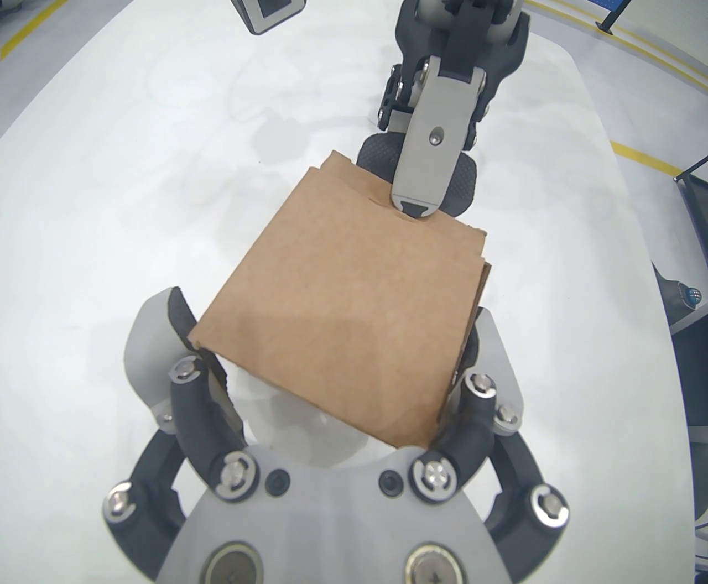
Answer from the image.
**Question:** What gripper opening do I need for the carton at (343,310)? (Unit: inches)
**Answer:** ~3.3 inches

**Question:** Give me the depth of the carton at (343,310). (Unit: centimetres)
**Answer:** ~9.2 centimetres

